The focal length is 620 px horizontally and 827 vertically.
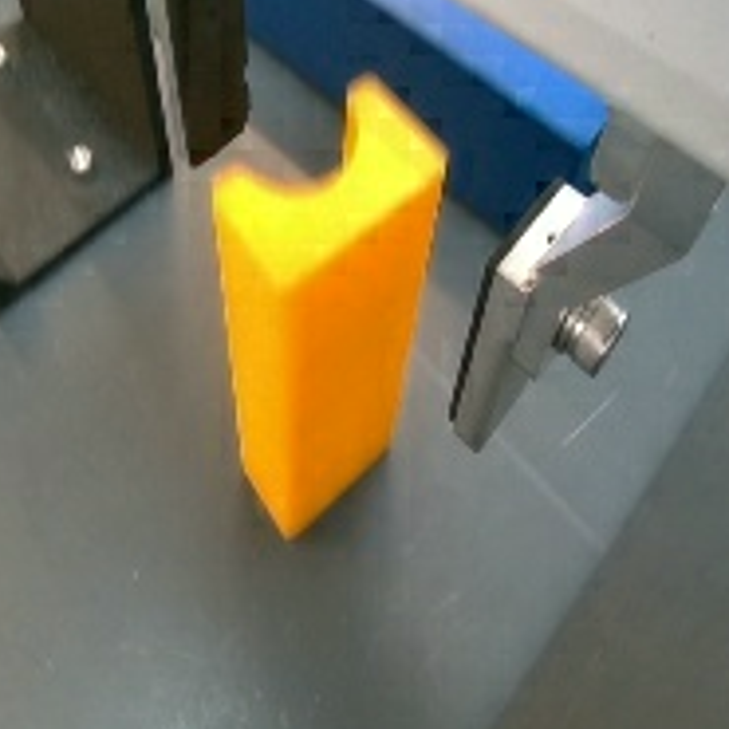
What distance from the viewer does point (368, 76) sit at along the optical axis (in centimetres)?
27.7

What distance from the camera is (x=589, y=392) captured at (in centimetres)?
24.4

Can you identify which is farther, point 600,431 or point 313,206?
point 600,431

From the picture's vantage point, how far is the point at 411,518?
21.4cm

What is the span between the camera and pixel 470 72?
0.24 m

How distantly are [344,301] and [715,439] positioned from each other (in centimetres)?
14.7

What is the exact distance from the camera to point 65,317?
235 mm

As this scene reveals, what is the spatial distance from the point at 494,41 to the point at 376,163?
134mm

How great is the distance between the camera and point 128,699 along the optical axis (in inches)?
7.04

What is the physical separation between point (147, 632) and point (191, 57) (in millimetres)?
131

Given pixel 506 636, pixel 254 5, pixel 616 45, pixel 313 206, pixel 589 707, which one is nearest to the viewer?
pixel 616 45

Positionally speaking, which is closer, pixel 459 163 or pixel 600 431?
pixel 600 431

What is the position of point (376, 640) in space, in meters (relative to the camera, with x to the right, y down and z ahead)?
(0.003, 0.066, 0.195)

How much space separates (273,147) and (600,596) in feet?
0.64

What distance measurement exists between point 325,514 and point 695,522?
11.5cm

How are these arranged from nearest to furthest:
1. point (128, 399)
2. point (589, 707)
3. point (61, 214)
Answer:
point (589, 707)
point (128, 399)
point (61, 214)

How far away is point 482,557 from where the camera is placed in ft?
0.69

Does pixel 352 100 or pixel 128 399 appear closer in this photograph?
pixel 352 100

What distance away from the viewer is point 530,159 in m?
0.24

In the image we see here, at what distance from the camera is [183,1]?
0.403ft

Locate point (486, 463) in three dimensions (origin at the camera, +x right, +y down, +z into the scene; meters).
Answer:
(0.043, 0.027, 0.226)

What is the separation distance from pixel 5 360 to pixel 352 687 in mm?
158

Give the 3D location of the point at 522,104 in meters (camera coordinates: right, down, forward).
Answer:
(0.058, -0.072, 0.235)
